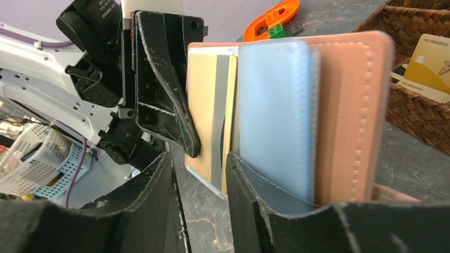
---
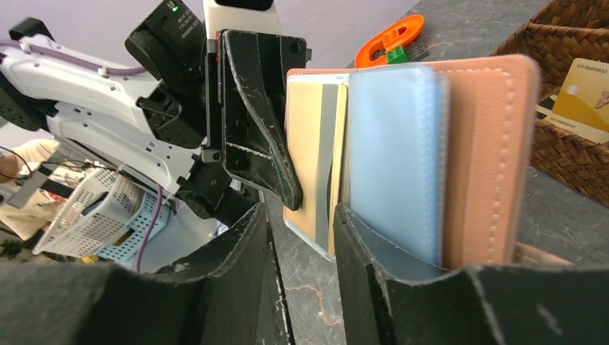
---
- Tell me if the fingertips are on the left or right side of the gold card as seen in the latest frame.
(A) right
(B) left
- (B)
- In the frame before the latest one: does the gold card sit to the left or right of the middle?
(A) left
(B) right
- (B)
